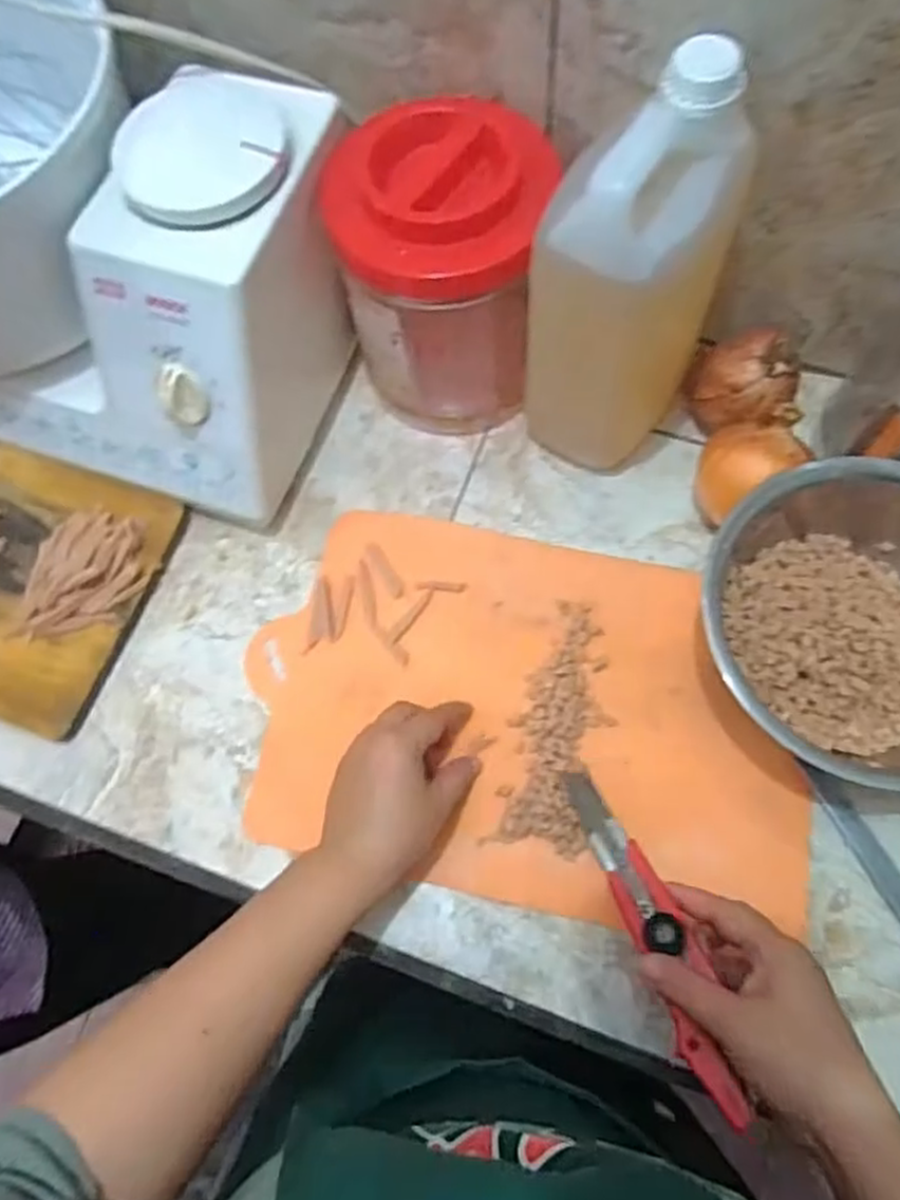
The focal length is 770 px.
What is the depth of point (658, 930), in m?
0.402
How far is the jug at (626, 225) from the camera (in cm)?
48.2
